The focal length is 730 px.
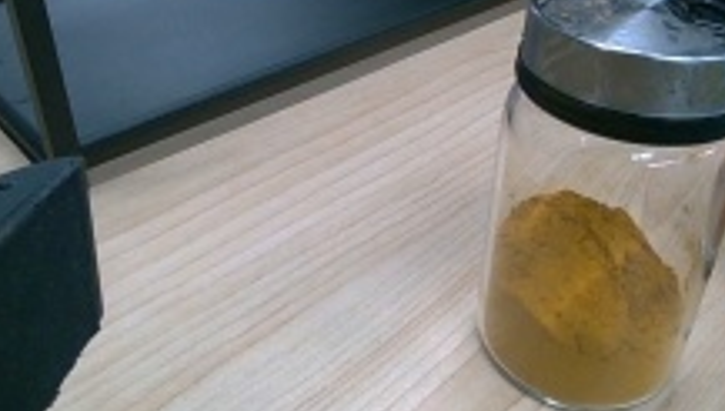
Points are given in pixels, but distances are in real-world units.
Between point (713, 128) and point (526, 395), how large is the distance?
0.327ft

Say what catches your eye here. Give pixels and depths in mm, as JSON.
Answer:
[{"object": "black two-tier metal rack", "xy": [238, 21], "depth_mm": 416}]

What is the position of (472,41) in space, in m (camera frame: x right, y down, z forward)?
(0.066, -0.098, 0.426)

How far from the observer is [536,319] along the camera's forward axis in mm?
205

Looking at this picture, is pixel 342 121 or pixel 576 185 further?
pixel 342 121

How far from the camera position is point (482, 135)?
0.342 meters

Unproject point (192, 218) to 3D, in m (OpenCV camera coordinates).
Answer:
(-0.067, 0.005, 0.287)

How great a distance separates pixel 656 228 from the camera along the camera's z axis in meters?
0.180

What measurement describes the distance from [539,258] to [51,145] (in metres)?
0.187

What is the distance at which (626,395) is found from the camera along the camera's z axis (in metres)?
0.213

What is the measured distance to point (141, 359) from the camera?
231mm

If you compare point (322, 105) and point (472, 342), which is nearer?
point (472, 342)

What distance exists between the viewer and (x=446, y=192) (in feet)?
1.003

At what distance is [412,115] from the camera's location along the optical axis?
35.6 cm

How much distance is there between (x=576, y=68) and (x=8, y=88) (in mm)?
286

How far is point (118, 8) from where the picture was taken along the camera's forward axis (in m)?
0.433

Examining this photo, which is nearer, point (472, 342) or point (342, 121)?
point (472, 342)

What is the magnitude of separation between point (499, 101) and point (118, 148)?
0.186m
